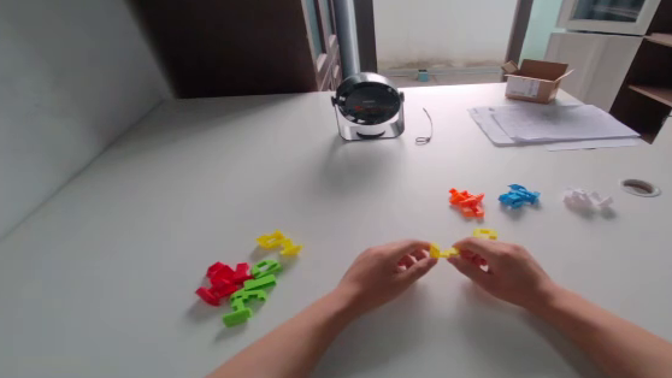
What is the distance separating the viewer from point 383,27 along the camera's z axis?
3.051 meters

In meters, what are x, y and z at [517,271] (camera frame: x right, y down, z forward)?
(0.208, 0.126, 0.408)

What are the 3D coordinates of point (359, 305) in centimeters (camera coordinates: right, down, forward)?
(3.0, 17.1, 43.3)

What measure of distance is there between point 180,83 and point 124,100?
21.5 cm

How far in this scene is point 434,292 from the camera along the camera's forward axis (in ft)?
1.537

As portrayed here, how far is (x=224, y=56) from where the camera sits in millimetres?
1095

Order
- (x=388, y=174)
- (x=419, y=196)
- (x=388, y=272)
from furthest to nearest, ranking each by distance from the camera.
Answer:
(x=388, y=174) → (x=419, y=196) → (x=388, y=272)

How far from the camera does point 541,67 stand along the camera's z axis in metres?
0.923

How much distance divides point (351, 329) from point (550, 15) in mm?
2266

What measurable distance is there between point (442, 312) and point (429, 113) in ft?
2.247

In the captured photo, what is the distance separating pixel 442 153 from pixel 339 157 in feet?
0.726

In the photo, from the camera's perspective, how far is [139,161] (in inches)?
34.75

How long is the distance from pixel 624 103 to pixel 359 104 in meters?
1.742

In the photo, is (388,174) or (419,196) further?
(388,174)

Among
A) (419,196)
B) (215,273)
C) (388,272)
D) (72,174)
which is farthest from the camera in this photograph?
(72,174)

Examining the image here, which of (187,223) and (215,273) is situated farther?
(187,223)

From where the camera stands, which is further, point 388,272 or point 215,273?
point 215,273

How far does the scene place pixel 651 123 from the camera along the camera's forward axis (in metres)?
1.601

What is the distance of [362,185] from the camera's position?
70.6 cm

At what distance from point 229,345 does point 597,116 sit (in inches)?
39.03

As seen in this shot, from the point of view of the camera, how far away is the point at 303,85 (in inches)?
45.28

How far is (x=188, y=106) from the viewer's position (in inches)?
44.88

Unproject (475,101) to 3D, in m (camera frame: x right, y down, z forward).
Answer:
(0.388, -0.323, 0.978)
